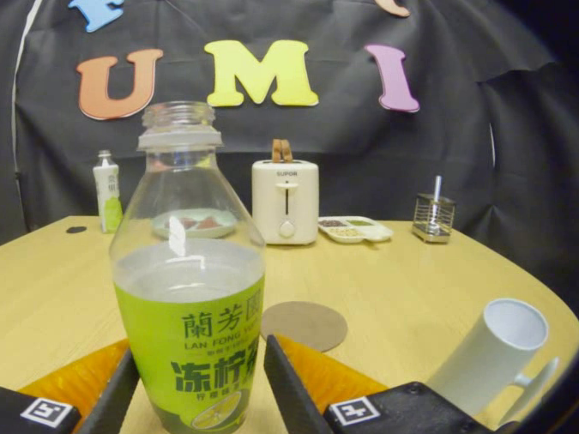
Farther one, the light wooden tabletop at (10,311) or the point at (130,261)? The light wooden tabletop at (10,311) is further away.
Does the round coaster at (303,324) appear deeper in the image than the uncapped bottle at (188,277)? (Y/N) Y
How much distance separates the camera from the point at (293,245)? 52.1 cm, roughly.
Okay, the point at (93,339) versus the point at (351,273): which one's closer to the camera? Looks like the point at (93,339).
